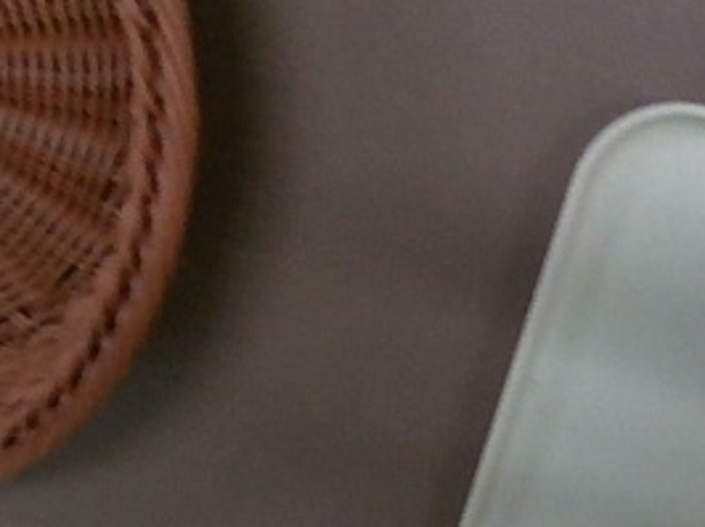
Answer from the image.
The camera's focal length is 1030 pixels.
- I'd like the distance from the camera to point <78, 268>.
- 0.380 m
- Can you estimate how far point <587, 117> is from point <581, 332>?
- 0.070 m
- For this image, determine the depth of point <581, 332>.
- 0.336 m
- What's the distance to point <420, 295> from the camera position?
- 0.354 m
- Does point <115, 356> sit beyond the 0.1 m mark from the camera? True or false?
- true
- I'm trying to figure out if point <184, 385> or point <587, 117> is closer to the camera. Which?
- point <587, 117>
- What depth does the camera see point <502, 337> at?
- 0.347 m
